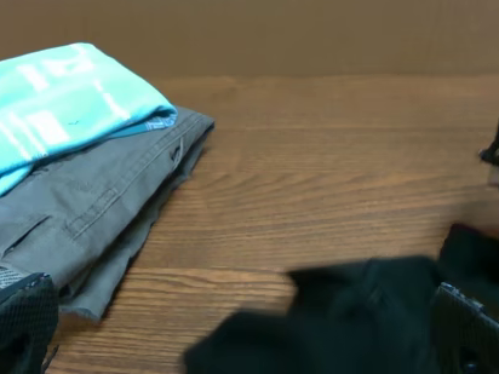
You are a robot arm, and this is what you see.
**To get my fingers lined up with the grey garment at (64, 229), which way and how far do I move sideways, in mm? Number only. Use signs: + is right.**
-112

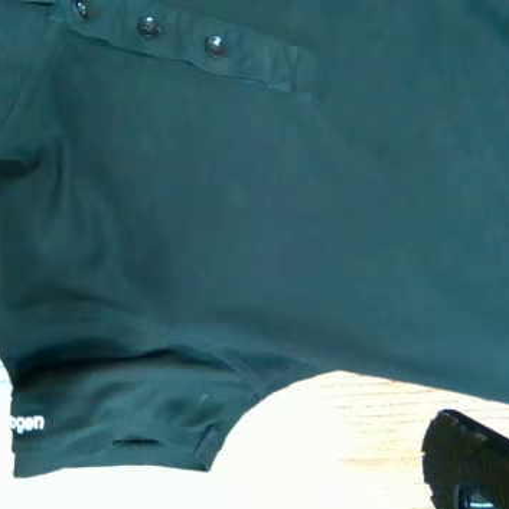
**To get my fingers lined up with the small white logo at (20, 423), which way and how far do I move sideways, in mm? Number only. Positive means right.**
-106

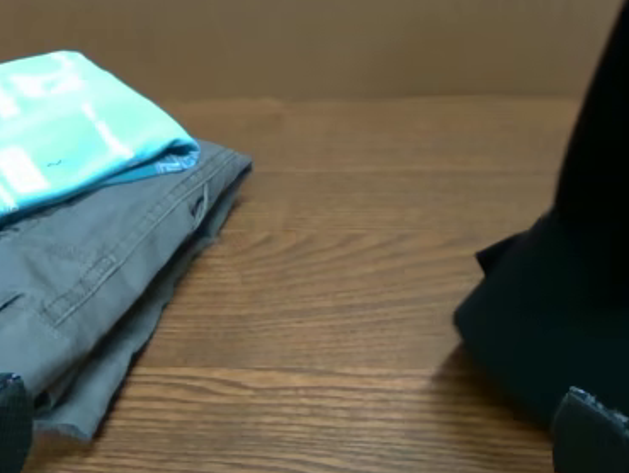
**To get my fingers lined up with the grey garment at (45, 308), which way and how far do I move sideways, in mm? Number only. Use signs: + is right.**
-112

